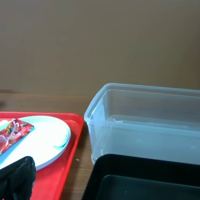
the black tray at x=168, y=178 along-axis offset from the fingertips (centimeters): 15
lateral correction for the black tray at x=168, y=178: right
